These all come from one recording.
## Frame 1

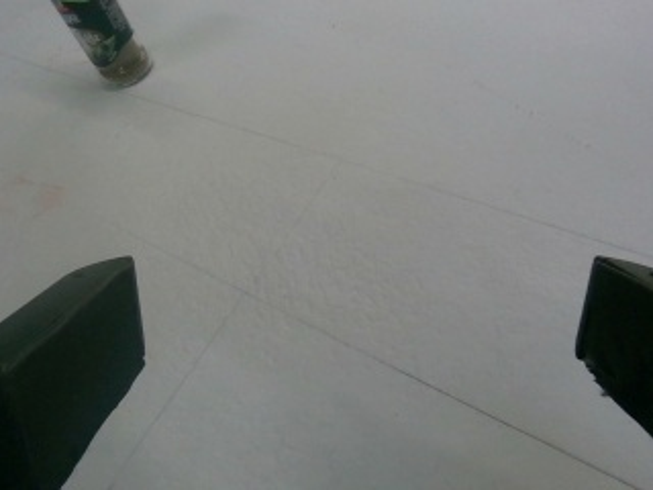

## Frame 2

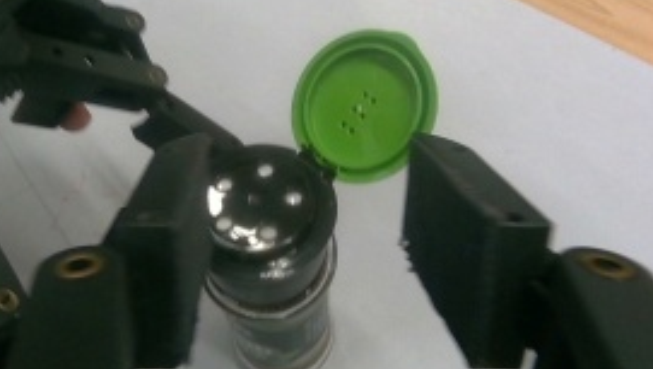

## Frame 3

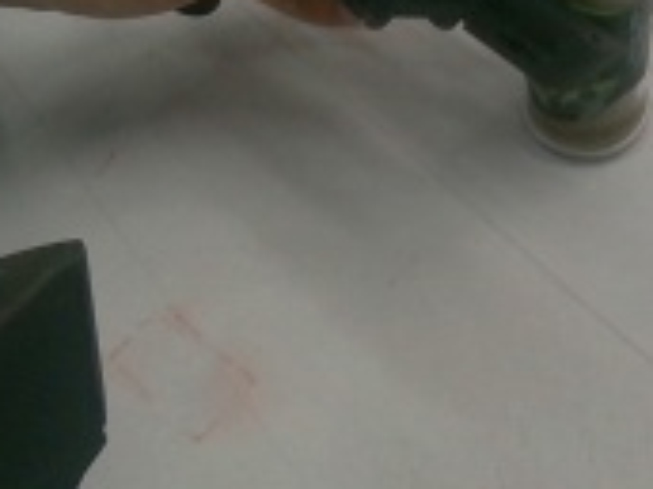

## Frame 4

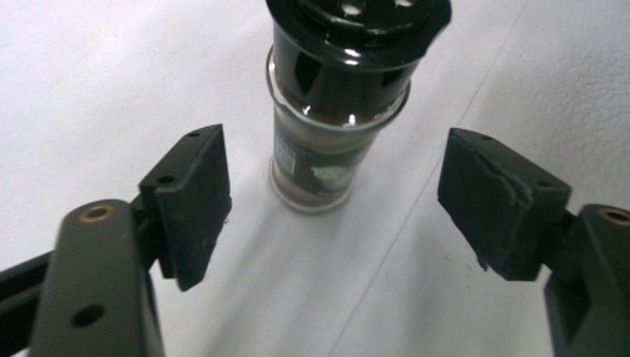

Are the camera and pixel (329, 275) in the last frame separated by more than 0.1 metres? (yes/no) yes
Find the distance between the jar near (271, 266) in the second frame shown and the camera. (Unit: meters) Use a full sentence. Relative to the camera, the jar near (271, 266) in the second frame shown sits at a depth of 0.129 metres.
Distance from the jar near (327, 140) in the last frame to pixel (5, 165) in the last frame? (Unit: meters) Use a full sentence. A string stretched from pixel (5, 165) in the last frame to the jar near (327, 140) in the last frame would measure 0.157 metres.
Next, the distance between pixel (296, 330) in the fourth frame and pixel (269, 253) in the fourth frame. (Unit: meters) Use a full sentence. Pixel (296, 330) in the fourth frame and pixel (269, 253) in the fourth frame sit about 0.034 metres from each other.
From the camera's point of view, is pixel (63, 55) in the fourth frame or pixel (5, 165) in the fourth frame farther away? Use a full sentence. As for pixel (5, 165) in the fourth frame and pixel (63, 55) in the fourth frame, the farther away is pixel (63, 55) in the fourth frame.
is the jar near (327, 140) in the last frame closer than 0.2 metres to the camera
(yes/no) yes
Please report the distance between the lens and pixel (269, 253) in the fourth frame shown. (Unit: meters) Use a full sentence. The distance from the camera to pixel (269, 253) in the fourth frame shown comes out to 0.146 metres.
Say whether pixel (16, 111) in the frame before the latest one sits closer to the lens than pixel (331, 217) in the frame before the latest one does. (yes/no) no
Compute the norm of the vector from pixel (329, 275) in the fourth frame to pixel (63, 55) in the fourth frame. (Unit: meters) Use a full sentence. The distance from pixel (329, 275) in the fourth frame to pixel (63, 55) in the fourth frame is 0.186 metres.
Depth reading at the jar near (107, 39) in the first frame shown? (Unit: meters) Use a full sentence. The distance from the camera to the jar near (107, 39) in the first frame shown is 0.297 metres.
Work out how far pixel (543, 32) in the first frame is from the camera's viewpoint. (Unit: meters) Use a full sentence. Along the camera's viewing axis, pixel (543, 32) in the first frame is 0.286 metres out.
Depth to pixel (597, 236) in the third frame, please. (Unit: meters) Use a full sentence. From where the picture was taken, pixel (597, 236) in the third frame is about 0.244 metres away.
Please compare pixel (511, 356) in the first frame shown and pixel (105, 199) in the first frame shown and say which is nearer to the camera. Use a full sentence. Checking pixel (511, 356) in the first frame shown against pixel (105, 199) in the first frame shown, the one with less depth is pixel (511, 356) in the first frame shown.
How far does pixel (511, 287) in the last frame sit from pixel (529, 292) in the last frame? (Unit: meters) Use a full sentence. The distance of pixel (529, 292) in the last frame from pixel (511, 287) in the last frame is about 0.009 metres.
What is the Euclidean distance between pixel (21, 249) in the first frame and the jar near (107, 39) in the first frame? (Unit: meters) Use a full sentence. distance from pixel (21, 249) in the first frame to the jar near (107, 39) in the first frame is roughly 0.153 metres
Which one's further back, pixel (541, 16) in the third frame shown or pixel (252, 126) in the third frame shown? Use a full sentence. In terms of distance to the camera, between pixel (541, 16) in the third frame shown and pixel (252, 126) in the third frame shown the larger belongs to pixel (252, 126) in the third frame shown.
